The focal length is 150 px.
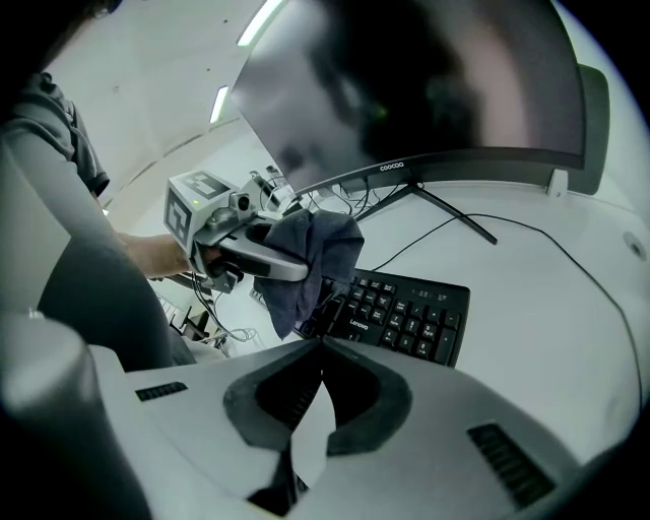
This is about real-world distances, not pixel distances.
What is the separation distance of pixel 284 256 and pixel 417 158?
0.25 m

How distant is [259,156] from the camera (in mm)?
3338

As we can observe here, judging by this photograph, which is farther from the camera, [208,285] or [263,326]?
[263,326]

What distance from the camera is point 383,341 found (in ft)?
0.52

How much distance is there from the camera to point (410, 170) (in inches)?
11.01

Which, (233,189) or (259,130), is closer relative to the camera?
(233,189)

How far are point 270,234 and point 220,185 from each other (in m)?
0.10

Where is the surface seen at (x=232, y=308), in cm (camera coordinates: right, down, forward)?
(-28.4, 14.1, 41.5)

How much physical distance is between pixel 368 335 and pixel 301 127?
0.40 metres

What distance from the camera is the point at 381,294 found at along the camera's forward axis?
0.20 metres

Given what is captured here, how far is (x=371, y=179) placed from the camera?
0.40m

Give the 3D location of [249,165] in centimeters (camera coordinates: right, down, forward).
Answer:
(-191.7, -243.7, 325.8)

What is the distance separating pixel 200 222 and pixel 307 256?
12.0 centimetres

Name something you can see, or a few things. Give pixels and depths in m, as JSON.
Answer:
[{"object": "cloth", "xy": [311, 255], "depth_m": 0.163}, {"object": "keyboard", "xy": [406, 311], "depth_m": 0.164}]

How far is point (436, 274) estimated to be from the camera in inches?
7.50

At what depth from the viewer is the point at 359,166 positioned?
0.27 meters

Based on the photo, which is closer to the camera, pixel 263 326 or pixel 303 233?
pixel 303 233

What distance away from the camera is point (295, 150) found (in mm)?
320
